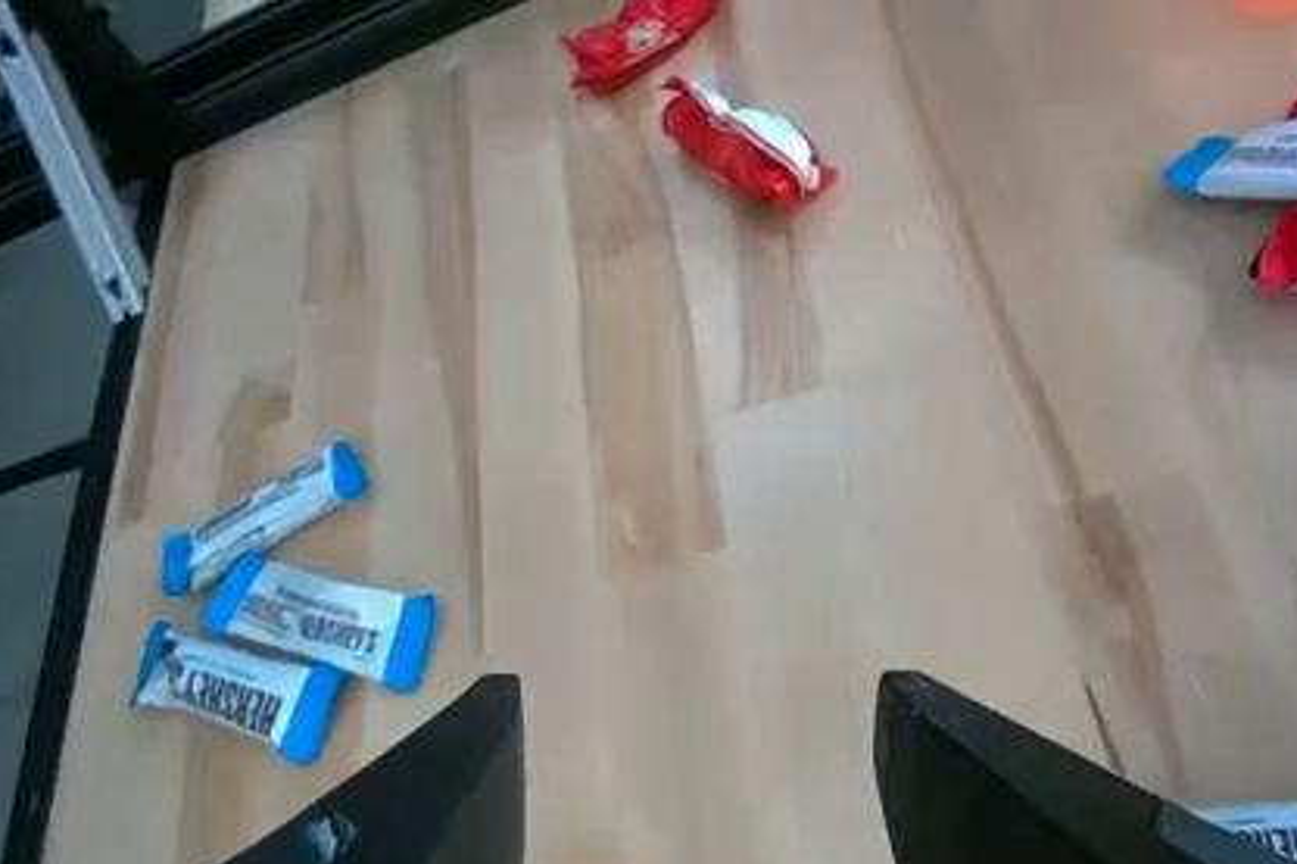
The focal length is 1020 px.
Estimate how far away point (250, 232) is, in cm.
49.7
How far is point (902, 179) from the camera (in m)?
0.356
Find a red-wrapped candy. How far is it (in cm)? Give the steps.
Location: (749, 145)
Opposite edges: (725, 182), (761, 109)
Span in pixels = √((761 − 725)² + (182 − 109)²) = 81 px
Actual span ≈ 2.8 cm
Depth = focal length × actual span ÷ span in pixels = 1020 × 2.8 ÷ 81 = 35.3 cm
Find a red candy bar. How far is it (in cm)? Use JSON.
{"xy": [618, 48], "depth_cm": 43.1}
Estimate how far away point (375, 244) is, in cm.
45.5
